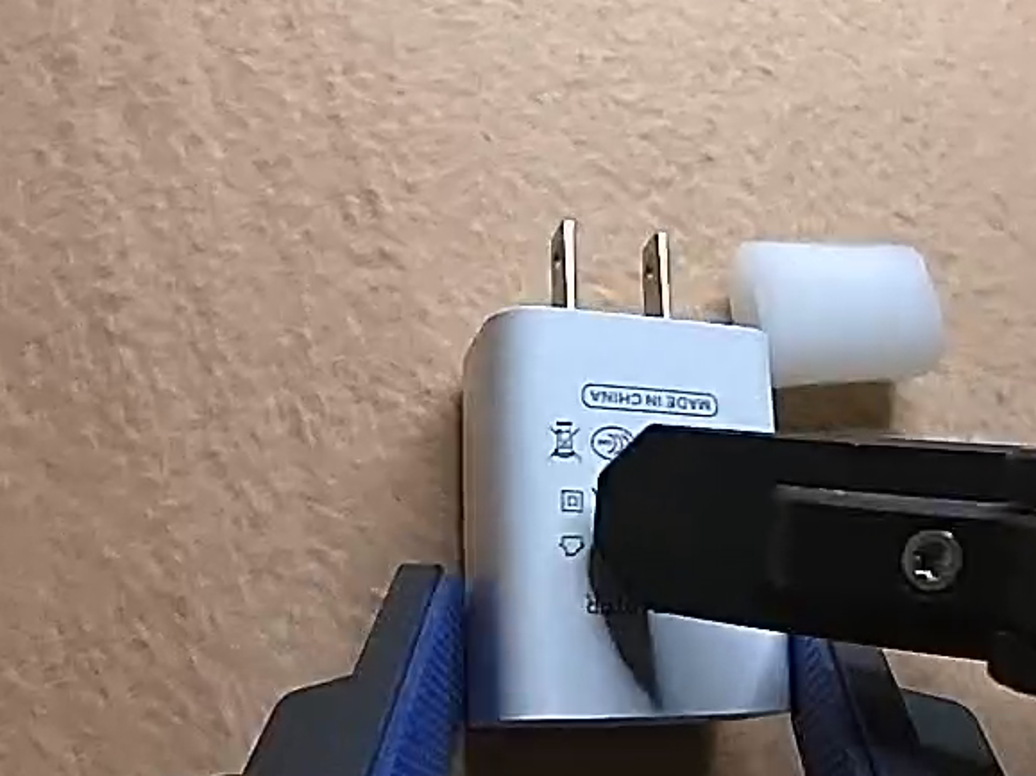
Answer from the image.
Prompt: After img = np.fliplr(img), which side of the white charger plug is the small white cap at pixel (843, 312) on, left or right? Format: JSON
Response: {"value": "left"}

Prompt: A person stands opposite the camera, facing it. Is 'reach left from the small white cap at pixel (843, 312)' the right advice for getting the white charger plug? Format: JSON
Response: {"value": "no"}

